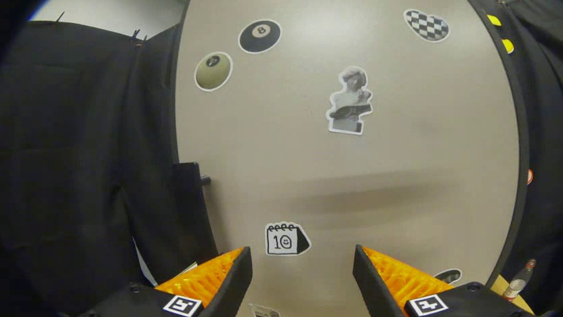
Tell me if the spot at (256, 154) is beyond 52 centimetres from the camera. no
For this image, determine the depth of the shoe cabinet door at (356, 181). Roughly is fine. 18 centimetres
How far is the spot at (293, 202) away from the shoe cabinet door at (356, 181)? Roughly is fine. 6 centimetres
Distance, the spot at (253, 214) to the spot at (488, 208)? Roughly is fine. 24 centimetres
How far back from the lens is the spot at (293, 202)? Roughly is fine. 20 centimetres
How far off is the spot at (488, 208) from whoever took this picture? Roughly is fine. 14 centimetres
